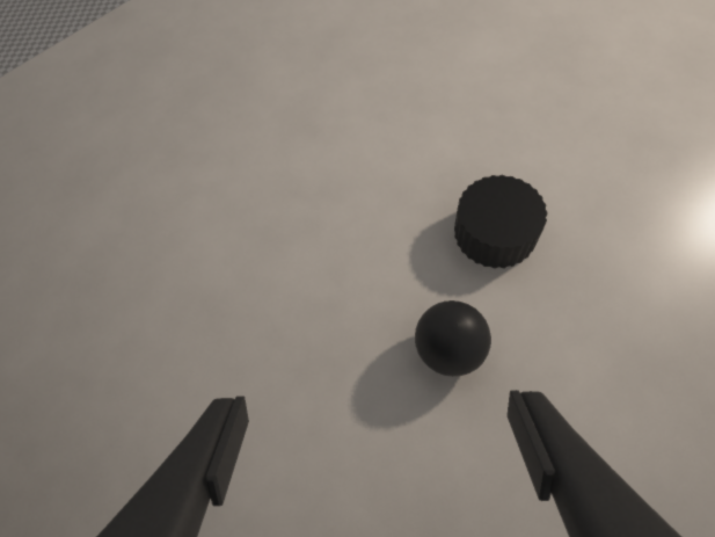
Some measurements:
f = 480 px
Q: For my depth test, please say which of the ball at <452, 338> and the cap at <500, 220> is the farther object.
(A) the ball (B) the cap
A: B
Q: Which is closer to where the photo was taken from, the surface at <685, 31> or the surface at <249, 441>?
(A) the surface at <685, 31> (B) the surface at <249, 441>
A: B
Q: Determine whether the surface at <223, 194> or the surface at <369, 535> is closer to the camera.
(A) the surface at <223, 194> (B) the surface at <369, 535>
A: B
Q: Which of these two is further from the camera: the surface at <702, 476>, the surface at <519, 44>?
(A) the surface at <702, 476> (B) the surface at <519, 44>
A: B
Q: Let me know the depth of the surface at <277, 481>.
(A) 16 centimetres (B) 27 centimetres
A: B
